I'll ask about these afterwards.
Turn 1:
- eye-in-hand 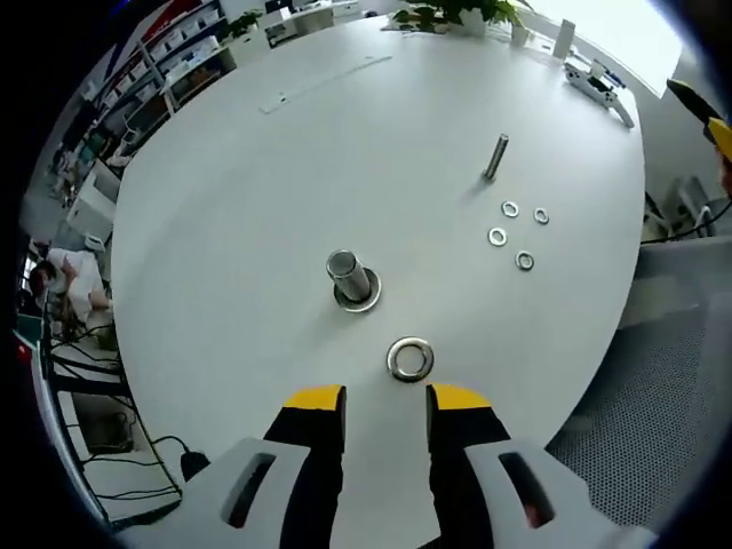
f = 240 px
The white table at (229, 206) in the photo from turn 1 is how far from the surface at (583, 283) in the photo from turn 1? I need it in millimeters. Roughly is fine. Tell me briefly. 417 mm
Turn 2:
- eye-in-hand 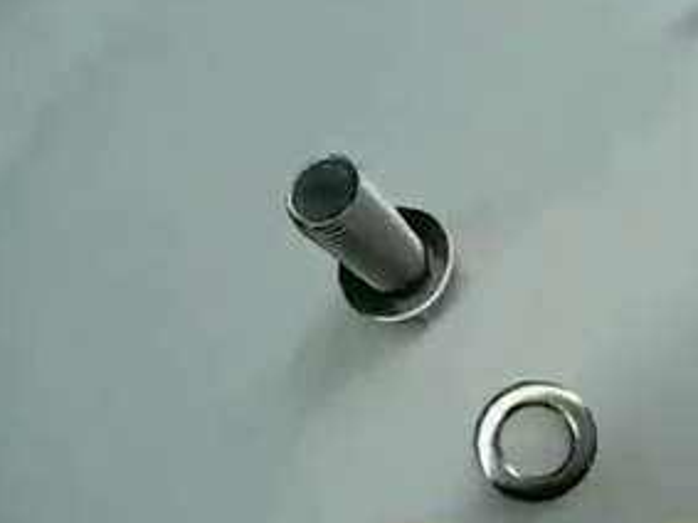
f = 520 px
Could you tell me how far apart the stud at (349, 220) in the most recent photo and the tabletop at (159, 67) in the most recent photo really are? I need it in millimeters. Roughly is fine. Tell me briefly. Straight line: 218 mm.
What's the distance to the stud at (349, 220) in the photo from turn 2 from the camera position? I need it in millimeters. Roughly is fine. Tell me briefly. 113 mm from the camera.
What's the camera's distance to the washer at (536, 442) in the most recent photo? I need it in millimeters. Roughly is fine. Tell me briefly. 141 mm, roughly.
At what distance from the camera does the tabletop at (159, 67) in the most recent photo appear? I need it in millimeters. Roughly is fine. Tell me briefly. It's about 269 mm away.
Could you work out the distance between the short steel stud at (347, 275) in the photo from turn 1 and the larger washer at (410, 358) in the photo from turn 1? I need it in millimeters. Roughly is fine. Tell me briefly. It's about 90 mm.
